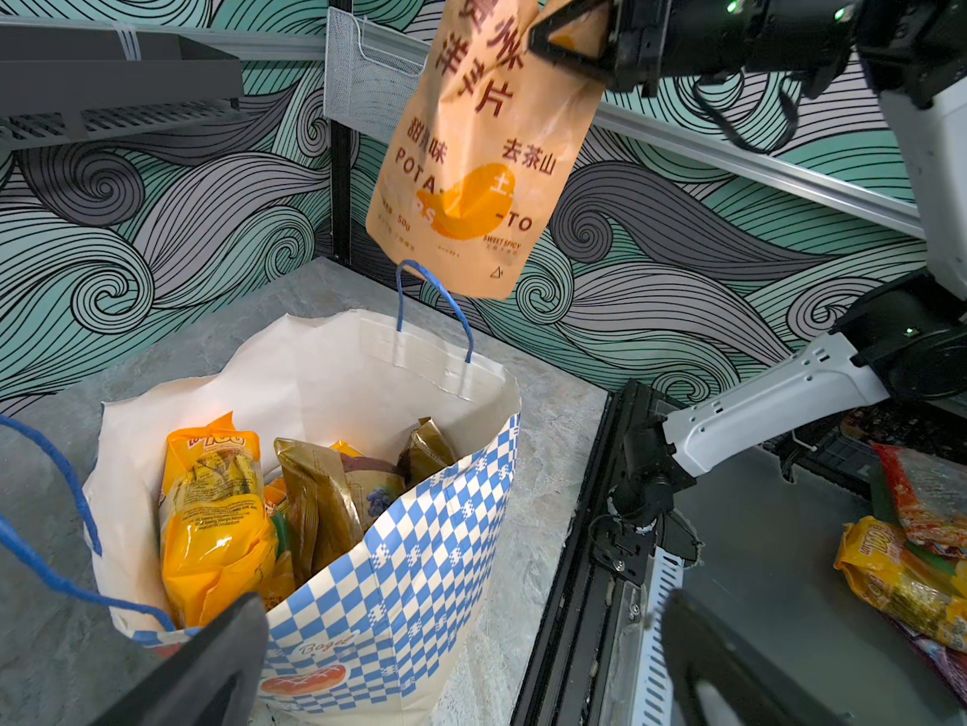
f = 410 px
Query: Position of the golden-brown packet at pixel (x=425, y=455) w.r.t. the fingertips, camera axes x right, y up, z backward, in mm.
Result: -39, -30, -339
